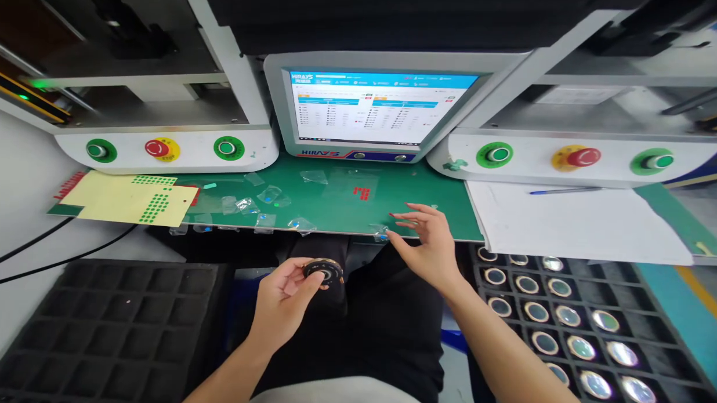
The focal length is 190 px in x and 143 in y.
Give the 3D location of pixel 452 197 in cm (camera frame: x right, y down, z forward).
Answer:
(17.6, -0.9, 43.1)

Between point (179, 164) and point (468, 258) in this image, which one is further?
point (468, 258)

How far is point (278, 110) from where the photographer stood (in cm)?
26.0

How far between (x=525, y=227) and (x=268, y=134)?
510mm

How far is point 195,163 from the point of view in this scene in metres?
0.298

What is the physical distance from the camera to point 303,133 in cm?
32.2

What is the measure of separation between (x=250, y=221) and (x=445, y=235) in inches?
11.92

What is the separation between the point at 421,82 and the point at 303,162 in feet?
0.825

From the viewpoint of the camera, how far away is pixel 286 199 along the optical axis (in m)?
0.342

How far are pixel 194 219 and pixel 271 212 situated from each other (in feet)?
0.490

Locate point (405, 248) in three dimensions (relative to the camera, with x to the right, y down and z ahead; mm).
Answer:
(59, 85, 277)

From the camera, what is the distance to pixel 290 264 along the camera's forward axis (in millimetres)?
202

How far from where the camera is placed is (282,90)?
0.231 meters

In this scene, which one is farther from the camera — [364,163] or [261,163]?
[364,163]

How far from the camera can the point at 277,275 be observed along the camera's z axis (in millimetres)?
190

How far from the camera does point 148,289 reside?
28.9 centimetres

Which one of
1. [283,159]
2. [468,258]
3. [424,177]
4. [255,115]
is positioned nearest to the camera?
[255,115]

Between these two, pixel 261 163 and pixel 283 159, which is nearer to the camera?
pixel 261 163

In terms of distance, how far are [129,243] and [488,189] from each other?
0.976 meters

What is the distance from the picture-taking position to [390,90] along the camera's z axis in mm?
257

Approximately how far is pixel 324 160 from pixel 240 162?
17.7cm

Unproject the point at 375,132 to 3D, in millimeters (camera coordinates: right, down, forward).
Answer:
(24, -155, 331)

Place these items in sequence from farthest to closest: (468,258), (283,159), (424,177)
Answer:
(468,258) > (424,177) > (283,159)
